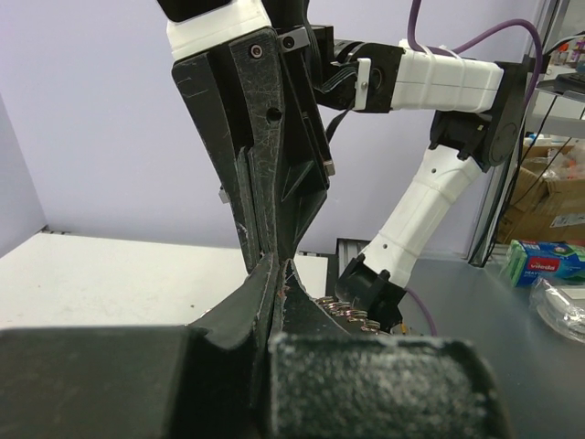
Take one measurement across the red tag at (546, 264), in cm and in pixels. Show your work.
Actual span ≈ 5.3 cm
Edge pixels: (528, 263), (558, 266)
Span in the image = √((558 - 528)² + (266 - 263)²) = 30 px
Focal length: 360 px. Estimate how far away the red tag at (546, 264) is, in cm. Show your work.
Depth = focal length × actual span / span in the image = 360 × 5.3 / 30 = 63.6 cm
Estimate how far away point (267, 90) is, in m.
0.181
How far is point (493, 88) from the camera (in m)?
0.402
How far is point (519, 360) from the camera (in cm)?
54.9
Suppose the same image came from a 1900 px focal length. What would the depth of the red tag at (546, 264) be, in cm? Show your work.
Depth = focal length × actual span / span in the image = 1900 × 5.3 / 30 = 335.7 cm
